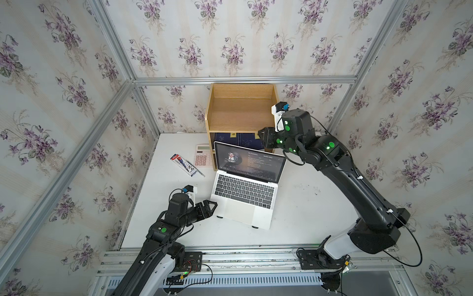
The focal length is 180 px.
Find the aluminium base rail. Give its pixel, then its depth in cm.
(268, 267), 73.9 cm
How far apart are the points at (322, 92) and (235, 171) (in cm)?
69.6
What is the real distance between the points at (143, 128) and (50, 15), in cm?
62.4
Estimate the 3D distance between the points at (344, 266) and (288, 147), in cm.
60.1
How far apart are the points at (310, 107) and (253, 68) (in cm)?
45.8
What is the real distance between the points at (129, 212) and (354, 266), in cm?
106.1
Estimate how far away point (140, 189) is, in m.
1.00
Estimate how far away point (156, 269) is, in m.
0.58
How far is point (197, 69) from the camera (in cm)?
95.4
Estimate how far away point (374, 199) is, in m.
0.41
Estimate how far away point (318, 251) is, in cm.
67.9
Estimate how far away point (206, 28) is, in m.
0.81
